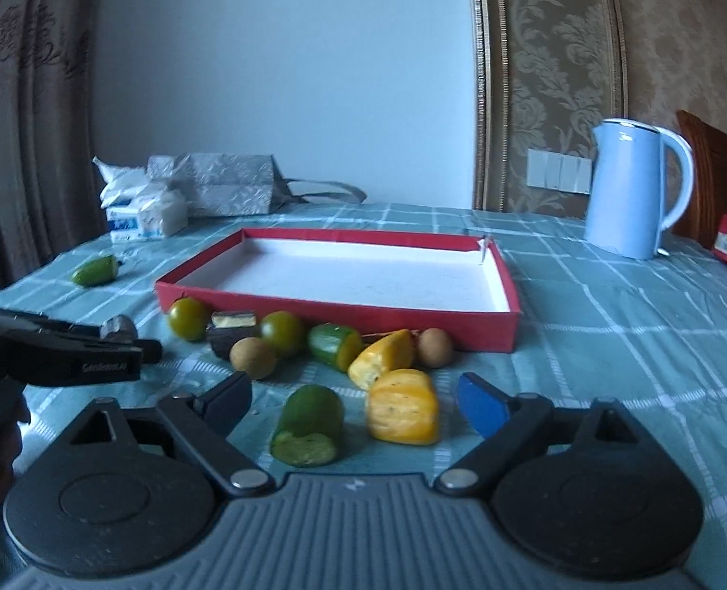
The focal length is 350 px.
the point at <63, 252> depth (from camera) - 82.3 cm
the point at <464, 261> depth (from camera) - 41.8 cm
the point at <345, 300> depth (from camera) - 33.8 cm
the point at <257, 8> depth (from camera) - 71.3 cm
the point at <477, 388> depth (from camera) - 11.6 cm
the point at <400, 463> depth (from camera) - 16.9 cm
